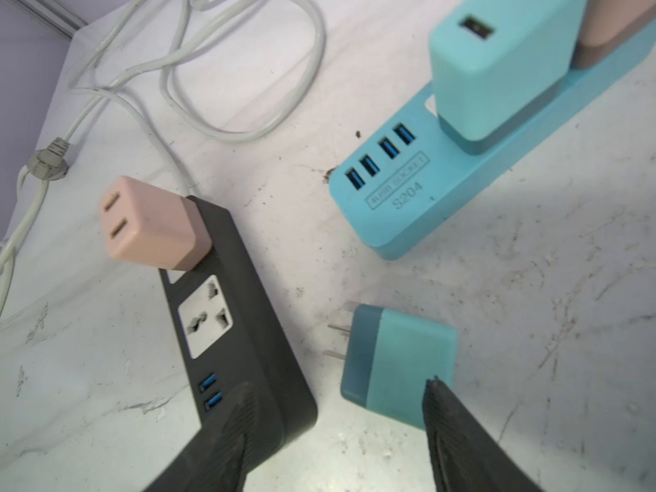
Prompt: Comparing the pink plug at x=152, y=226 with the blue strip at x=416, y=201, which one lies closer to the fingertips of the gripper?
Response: The blue strip

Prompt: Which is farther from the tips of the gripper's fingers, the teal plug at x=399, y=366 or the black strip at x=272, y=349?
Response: The black strip

